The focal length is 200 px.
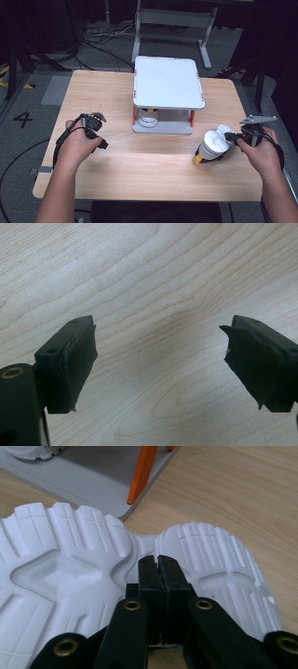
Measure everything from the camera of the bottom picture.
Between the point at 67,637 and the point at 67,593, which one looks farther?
the point at 67,593

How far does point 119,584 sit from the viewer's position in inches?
3.60

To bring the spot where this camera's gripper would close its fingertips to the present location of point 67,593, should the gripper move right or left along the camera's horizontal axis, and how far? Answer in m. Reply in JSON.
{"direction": "left", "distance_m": 0.035}

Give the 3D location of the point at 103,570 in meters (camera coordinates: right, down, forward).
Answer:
(-0.020, 0.006, 0.086)

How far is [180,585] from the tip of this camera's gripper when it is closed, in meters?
0.034

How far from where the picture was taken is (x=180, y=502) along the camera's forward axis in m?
0.260

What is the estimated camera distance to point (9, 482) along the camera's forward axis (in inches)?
10.46

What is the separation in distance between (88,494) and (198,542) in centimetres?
16.8

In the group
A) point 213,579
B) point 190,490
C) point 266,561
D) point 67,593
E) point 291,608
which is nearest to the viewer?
point 67,593

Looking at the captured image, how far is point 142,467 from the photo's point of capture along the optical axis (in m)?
0.216

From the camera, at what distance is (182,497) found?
0.263 m

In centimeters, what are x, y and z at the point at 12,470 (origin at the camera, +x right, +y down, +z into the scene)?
(-18.6, -11.9, 26.5)

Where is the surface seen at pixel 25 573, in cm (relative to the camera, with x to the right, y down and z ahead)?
(-4.7, 0.6, 7.4)

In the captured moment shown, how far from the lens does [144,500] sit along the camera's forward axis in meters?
0.260

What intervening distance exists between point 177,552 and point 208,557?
0.022 meters

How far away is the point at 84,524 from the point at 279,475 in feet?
0.982

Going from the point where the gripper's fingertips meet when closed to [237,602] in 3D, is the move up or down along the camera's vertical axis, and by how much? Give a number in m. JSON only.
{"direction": "down", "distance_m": 0.020}

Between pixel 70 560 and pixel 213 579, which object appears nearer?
pixel 70 560

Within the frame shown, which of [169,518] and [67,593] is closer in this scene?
[67,593]

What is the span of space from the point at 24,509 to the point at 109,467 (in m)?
0.210

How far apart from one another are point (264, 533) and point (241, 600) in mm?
154

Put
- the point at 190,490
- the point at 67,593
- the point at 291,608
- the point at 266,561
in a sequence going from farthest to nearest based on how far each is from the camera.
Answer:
1. the point at 190,490
2. the point at 266,561
3. the point at 291,608
4. the point at 67,593

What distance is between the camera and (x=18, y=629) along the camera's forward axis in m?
0.081

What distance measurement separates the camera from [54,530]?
0.086 meters

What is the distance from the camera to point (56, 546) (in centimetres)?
8.1

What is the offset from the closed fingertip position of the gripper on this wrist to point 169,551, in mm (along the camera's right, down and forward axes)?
(9, -10, 19)

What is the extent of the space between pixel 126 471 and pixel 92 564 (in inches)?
8.54
